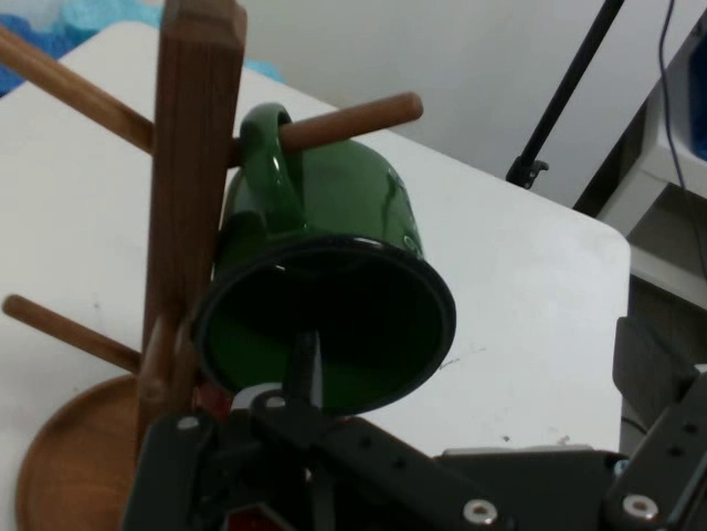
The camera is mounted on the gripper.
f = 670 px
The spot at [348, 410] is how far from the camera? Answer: It's 25.4 cm away.
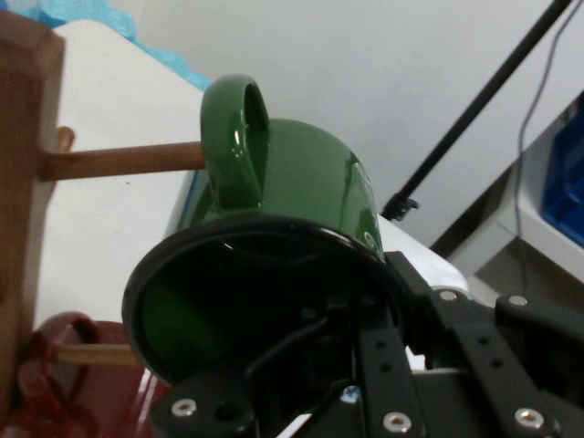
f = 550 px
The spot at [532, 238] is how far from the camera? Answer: It's 103.4 cm away.
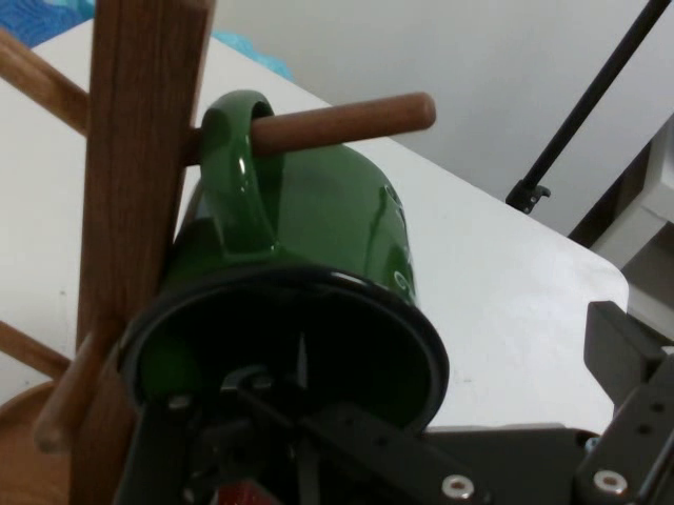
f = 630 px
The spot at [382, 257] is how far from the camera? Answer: It's 16.8 cm away.
